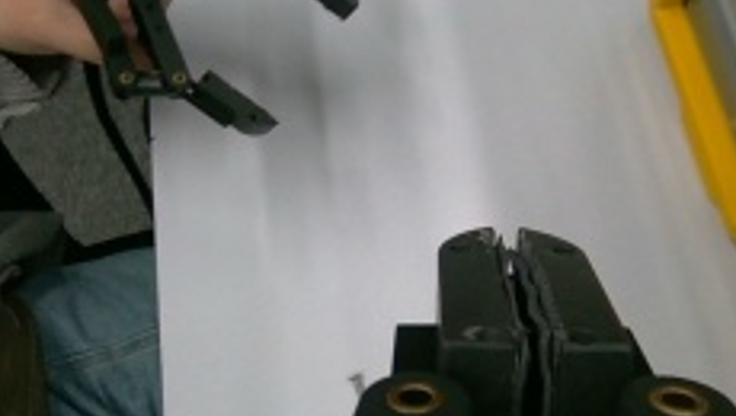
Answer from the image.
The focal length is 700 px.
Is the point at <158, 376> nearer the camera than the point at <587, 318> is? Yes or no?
No

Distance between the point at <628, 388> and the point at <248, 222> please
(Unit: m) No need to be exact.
0.36 m

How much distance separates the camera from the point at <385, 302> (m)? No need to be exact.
0.38 m

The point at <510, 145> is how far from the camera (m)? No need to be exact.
0.40 m

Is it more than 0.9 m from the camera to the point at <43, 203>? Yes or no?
No

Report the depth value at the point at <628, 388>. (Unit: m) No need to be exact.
0.07 m

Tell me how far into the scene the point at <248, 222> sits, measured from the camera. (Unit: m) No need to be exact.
0.41 m

